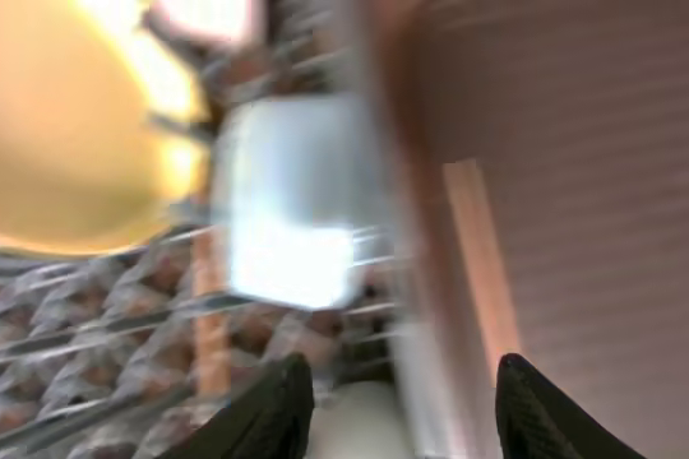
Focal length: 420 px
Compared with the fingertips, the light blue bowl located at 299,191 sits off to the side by 4.1 centimeters left.
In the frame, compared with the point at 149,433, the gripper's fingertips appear higher.
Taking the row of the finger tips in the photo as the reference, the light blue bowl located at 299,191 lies above it.
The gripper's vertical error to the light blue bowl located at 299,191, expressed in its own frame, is 0.9 centimeters up.
